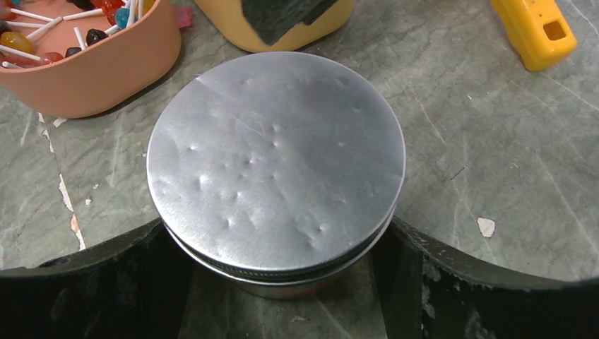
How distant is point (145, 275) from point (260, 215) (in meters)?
0.037

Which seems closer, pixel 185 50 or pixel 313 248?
pixel 313 248

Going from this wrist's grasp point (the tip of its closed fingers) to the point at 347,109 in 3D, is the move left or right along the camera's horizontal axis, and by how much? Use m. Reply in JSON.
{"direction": "right", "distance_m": 0.022}

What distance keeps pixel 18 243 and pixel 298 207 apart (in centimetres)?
15.0

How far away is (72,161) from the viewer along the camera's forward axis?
0.166 m

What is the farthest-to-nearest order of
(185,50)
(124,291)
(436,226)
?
(185,50) > (436,226) > (124,291)

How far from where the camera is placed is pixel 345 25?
0.719 ft

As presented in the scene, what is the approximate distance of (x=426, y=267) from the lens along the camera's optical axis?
0.076 meters

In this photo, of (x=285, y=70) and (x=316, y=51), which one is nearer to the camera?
(x=285, y=70)

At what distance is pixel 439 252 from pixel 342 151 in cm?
4.0

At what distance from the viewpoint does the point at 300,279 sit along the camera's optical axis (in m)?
0.084

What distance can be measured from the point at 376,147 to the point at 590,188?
0.491ft

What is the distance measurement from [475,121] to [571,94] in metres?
0.072

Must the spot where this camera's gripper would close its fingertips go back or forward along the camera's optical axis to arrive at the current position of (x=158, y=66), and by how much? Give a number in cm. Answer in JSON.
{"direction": "forward", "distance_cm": 3.0}

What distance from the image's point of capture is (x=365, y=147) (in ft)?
0.311

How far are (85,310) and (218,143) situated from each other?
0.054m

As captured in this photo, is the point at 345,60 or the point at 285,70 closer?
the point at 285,70

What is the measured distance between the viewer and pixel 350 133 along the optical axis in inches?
3.83

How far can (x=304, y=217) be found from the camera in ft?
0.275

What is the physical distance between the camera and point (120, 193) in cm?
15.8

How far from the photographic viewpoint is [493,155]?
171mm

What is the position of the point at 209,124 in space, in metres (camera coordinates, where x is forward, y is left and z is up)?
(0.099, 0.029, 0.015)

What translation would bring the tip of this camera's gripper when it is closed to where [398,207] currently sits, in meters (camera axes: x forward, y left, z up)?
(0.006, -0.057, -0.001)

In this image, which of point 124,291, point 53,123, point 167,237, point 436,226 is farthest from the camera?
point 53,123

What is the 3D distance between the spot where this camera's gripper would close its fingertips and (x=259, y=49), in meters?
0.106

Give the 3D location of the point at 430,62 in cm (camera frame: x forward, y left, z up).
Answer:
(20.3, -8.8, 7.3)

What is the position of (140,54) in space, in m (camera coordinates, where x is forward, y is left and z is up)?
(0.164, 0.086, 0.064)
